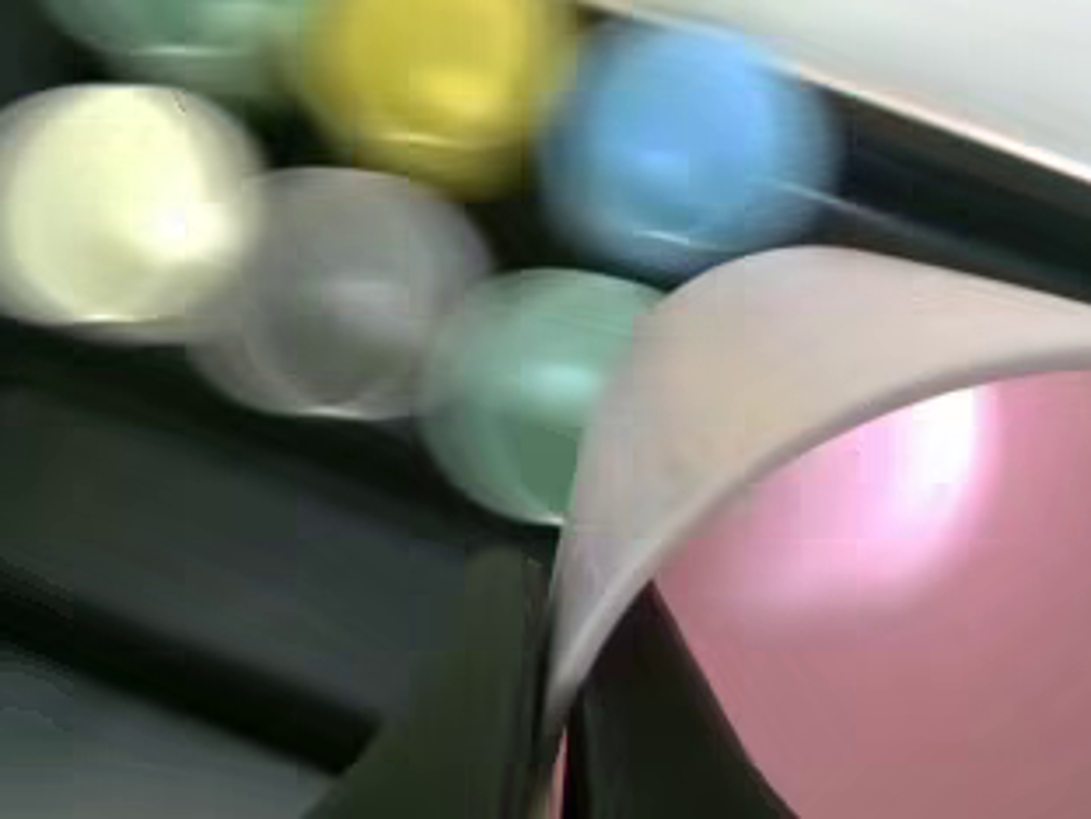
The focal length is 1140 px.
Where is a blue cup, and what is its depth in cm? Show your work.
Position in the image: (687, 141)
Edges: (650, 274), (731, 31)
Size in the image = √((731 - 650)² + (274 - 31)²) = 256 px
Physical size ≈ 8.8 cm
Depth = focal length · physical size / size in the image = 1140 · 8.8 / 256 = 39.2 cm
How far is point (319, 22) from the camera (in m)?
0.373
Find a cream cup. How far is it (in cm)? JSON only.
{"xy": [103, 201], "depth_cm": 35.4}
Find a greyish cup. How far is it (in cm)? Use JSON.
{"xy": [337, 292], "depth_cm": 35.3}
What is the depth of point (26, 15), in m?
0.448
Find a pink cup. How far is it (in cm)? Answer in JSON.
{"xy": [1082, 589], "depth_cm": 13.3}
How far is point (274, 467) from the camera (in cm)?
40.5
